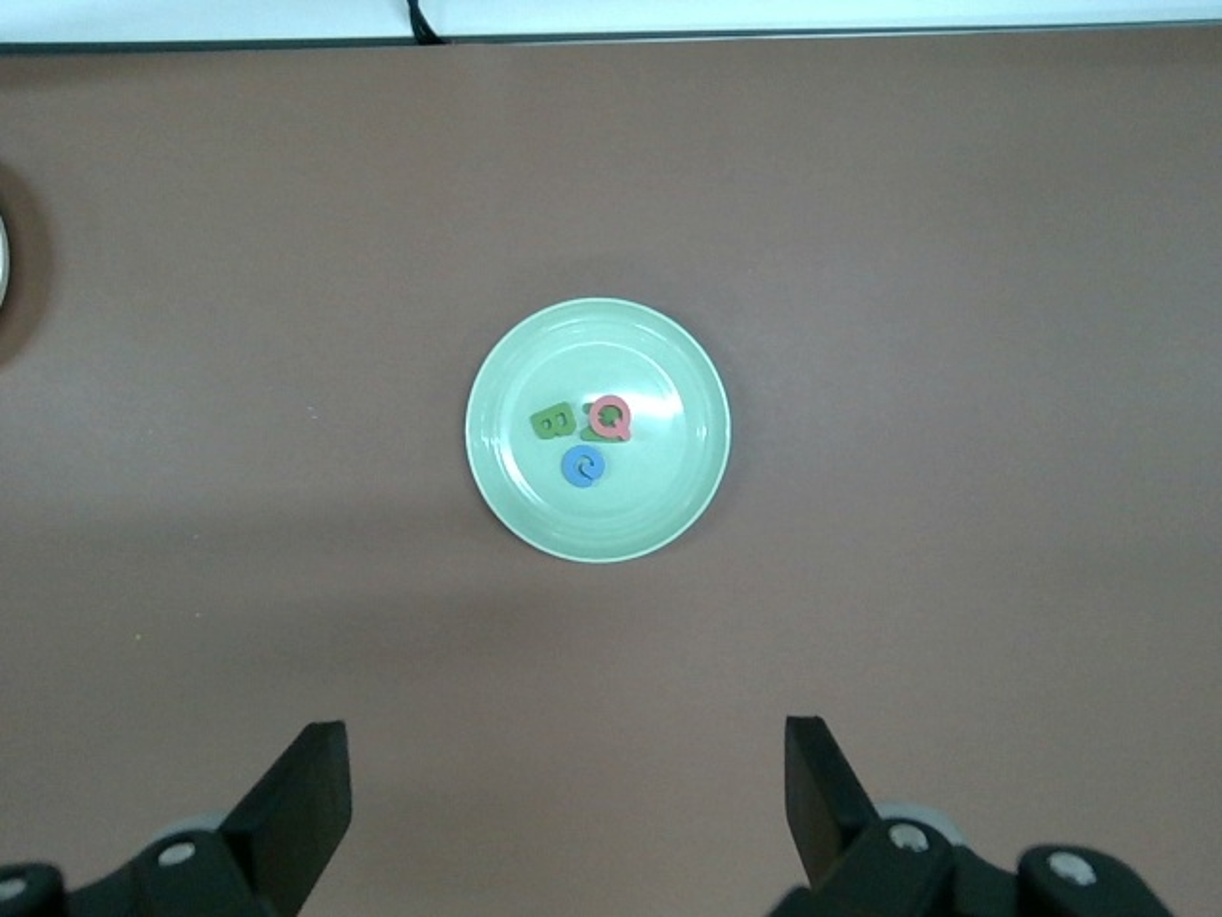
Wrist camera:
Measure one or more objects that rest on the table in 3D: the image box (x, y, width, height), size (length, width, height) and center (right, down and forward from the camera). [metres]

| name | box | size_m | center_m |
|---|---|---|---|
| light green plate | [466, 298, 265, 266] | [0.196, 0.195, 0.016] | [-0.010, -0.021, 0.570] |

